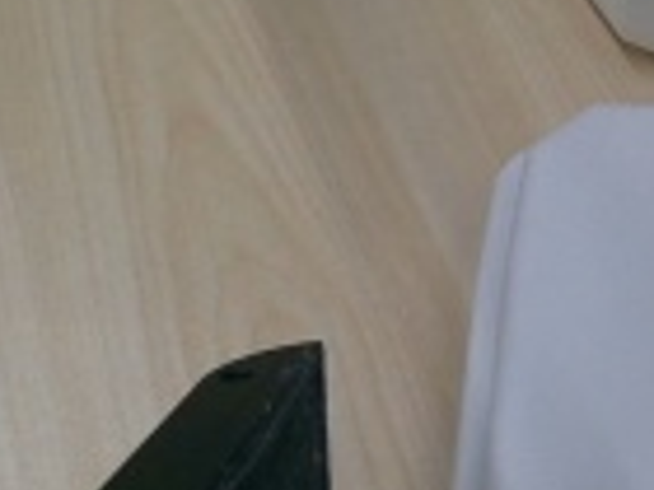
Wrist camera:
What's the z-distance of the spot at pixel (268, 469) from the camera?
About 8.5 centimeters
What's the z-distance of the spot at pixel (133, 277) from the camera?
About 20.6 centimeters
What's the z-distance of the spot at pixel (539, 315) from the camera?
About 16.1 centimeters
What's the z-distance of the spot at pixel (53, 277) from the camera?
About 20.9 centimeters
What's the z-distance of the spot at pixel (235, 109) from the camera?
About 22.5 centimeters
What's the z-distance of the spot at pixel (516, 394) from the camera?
About 15.5 centimeters
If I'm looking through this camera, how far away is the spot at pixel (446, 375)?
About 18.7 centimeters
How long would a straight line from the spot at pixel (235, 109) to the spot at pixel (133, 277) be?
About 4.3 centimeters
